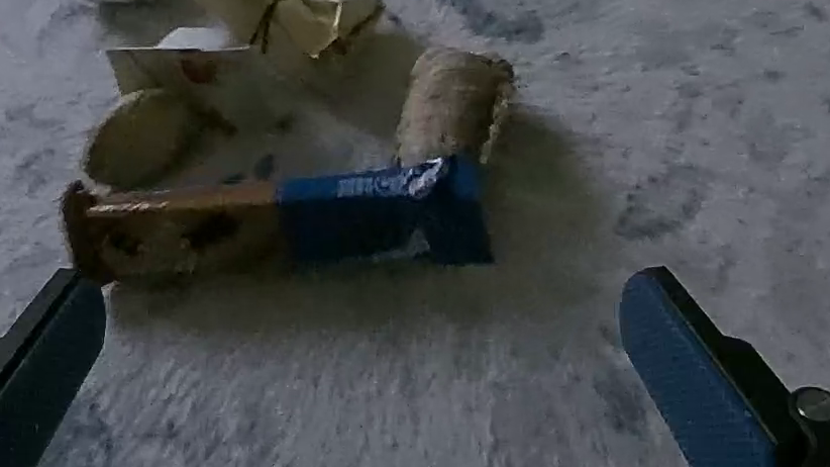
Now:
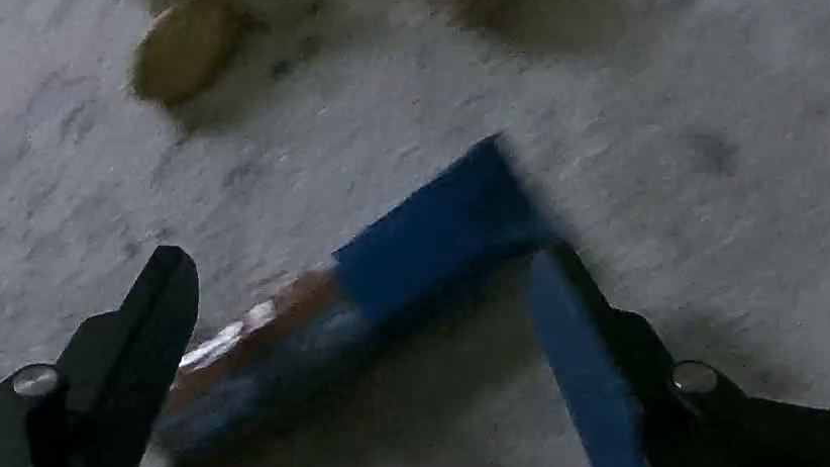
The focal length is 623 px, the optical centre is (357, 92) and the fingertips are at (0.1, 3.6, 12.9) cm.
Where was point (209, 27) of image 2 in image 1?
[168, 124]
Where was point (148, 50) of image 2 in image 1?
[104, 133]
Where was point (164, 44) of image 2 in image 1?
[120, 132]
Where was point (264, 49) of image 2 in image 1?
[223, 154]
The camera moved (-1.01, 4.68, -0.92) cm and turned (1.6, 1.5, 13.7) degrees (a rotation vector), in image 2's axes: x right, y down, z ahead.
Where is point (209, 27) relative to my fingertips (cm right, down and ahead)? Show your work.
Match in image 1: (168, 124)
Lens distortion: small
With the camera's turn undone = (168, 124) rotated by (-1.6, -1.5, -13.7) degrees = (165, 188)
Parallax in y = 188 − 27 = 161 px
Pixels from centre = 188 − 92 = 96 px
Depth = (focal length × move down − pixels from centre × move ahead) / parallax = (623 × 4.68 − 96 × (-0.92)) / 161 = (2915.64 − (-88.32)) / 161 = 3003.96 / 161 = 18.7 cm
Right of the camera = (x − centre x) × depth / focal length = (209 − 357) × 18.7 / 623 = -4.4 cm
Down from the camera = (y − centre y) × depth / focal length = (27 − 92) × 18.7 / 623 = -2.0 cm
Offset = (right, down, depth) − fingertips = (-4.4, -2.0, 18.7) − (0.1, 3.6, 12.9) = (-4.5, -5.6, 5.8) cm
Between the fingers? no
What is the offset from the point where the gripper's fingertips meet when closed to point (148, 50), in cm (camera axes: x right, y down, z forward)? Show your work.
Match in image 1: (104, 133)
Lens distortion: small
With the camera's turn undone = (104, 133) rotated by (-1.6, -1.5, -13.7) degrees = (103, 213)
Parallax in y = 213 − 50 = 163 px
Pixels from centre = 213 − 92 = 121 px
Depth = (focal length × move down − pixels from centre × move ahead) / parallax = (623 × 4.68 − 121 × (-0.92)) / 163 = (2915.64 − (-111.32)) / 163 = 3026.96 / 163 = 18.6 cm
Right of the camera ≈ -6.5 cm
Down from the camera ≈ -1.3 cm
Offset = (right, down, depth) − fingertips = (-6.5, -1.3, 18.6) − (0.1, 3.6, 12.9) = (-6.6, -4.9, 5.7) cm
Between the fingers? no
